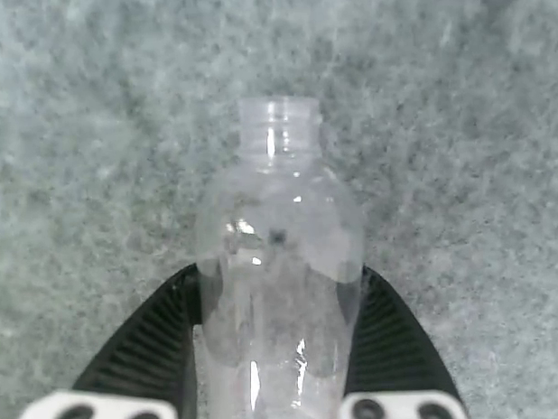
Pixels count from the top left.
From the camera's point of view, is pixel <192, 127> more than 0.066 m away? yes
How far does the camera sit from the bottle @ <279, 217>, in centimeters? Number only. 11.2
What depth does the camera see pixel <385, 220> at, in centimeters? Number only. 12.7
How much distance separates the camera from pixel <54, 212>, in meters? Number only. 0.118
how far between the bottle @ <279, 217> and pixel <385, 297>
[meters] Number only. 0.036
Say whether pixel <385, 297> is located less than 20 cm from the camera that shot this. yes
